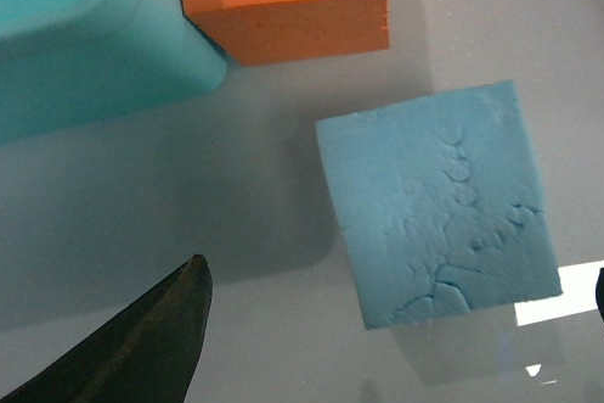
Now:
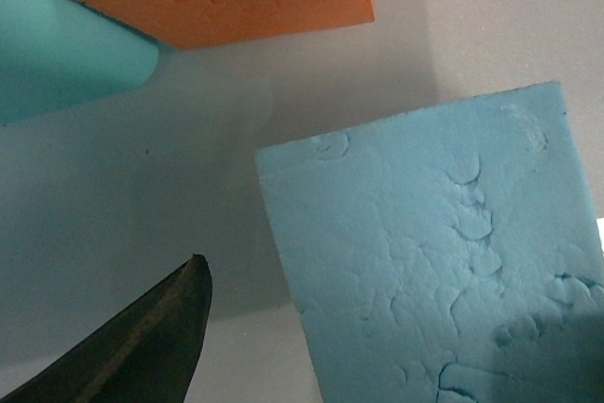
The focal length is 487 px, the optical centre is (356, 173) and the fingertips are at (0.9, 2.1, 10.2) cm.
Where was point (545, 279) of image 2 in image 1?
[505, 207]
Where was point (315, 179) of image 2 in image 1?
[355, 140]
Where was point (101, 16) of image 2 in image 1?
[204, 36]
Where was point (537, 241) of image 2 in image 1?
[499, 182]
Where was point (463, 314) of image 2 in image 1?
[451, 230]
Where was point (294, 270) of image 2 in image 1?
[340, 200]
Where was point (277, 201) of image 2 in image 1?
[329, 154]
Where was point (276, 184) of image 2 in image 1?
[329, 143]
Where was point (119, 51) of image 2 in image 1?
[207, 64]
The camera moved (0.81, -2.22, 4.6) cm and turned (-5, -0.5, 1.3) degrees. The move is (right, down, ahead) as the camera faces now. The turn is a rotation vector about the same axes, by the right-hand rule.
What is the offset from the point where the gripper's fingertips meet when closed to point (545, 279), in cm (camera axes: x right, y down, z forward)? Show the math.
Match in image 1: (505, 207)
Lens distortion: small
Without the rotation = (505, 207) rotated by (5, 0.5, -1.3) degrees = (510, 161)
Parallax in y = 161 − 279 = -118 px
Pixels from centre = 161 − 173 = -12 px
Depth = (focal length × move down − pixels from centre × move ahead) ÷ parallax = (487 × (-2.22) − (-12) × 4.6) ÷ (-118) = (-1081.14 − (-55.2)) ÷ (-118) = -1025.94 ÷ (-118) = 8.7 cm
Right of the camera = (x − centre x) × depth ÷ focal length = (545 − 356) × 8.7 ÷ 487 = 3.4 cm
Down from the camera = (y − centre y) × depth ÷ focal length = (279 − 173) × 8.7 ÷ 487 = 1.9 cm
From the fingertips = (right, down, depth) − fingertips = (3.4, 1.9, 8.7) − (0.9, 2.1, 10.2) = (2.5, -0.2, -1.5) cm
Between the fingers? maybe
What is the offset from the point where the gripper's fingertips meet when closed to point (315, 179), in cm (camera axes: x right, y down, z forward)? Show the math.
Match in image 1: (355, 140)
Lens distortion: small
Without the rotation = (355, 140) rotated by (5, 0.5, -1.3) degrees = (358, 97)
Parallax in y = 97 − 179 = -82 px
Pixels from centre = 97 − 173 = -76 px
Depth = (focal length × move down − pixels from centre × move ahead) ÷ parallax = (487 × (-2.22) − (-76) × 4.6) ÷ (-82) = (-1081.14 − (-349.6)) ÷ (-82) = -731.54 ÷ (-82) = 8.9 cm
Right of the camera = (x − centre x) × depth ÷ focal length = (315 − 356) × 8.9 ÷ 487 = -0.7 cm
Down from the camera = (y − centre y) × depth ÷ focal length = (179 − 173) × 8.9 ÷ 487 = 0.1 cm
From the fingertips = (right, down, depth) − fingertips = (-0.7, 0.1, 8.9) − (0.9, 2.1, 10.2) = (-1.6, -2.0, -1.3) cm
Between the fingers? no
